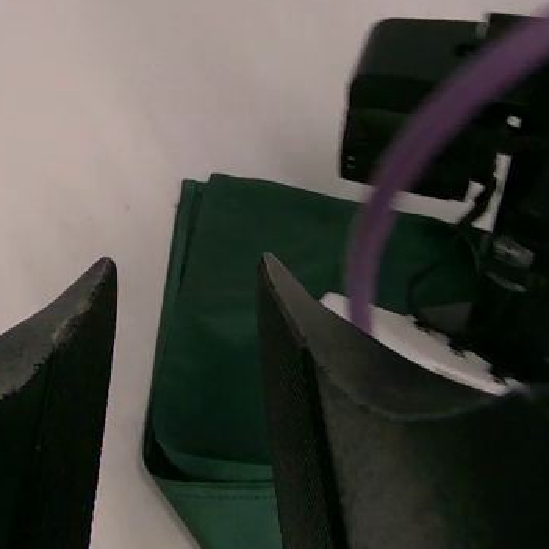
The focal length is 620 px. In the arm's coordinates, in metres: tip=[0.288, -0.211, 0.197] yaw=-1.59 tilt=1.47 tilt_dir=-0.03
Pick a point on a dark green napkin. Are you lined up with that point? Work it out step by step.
Dark green napkin: pixel (205, 424)
Where the gripper would land, going straight down: (146, 437)
Offset right in the image ≈ 0.030 m
Offset up in the image ≈ 0.007 m
Image right, in the arm's axes = (cos(yaw), sin(yaw)) = (cos(-1.59), sin(-1.59)) = (-0.019, -1.000)
Image up, in the arm's axes = (-sin(yaw), cos(yaw)) = (1.000, -0.019)
Move = offset right × image right + offset up × image up = 0.030 × (-0.019, -1.000) + 0.007 × (1.000, -0.019) = (0.006, -0.030) m
Target = tip + move = (0.288, -0.211) + (0.006, -0.030) = (0.294, -0.241) m
Distance to move = √(0.006² + (-0.030)²) = 0.031 m
Lined up (within 0.02 m)? 0.031 ≥ 0.02, so no
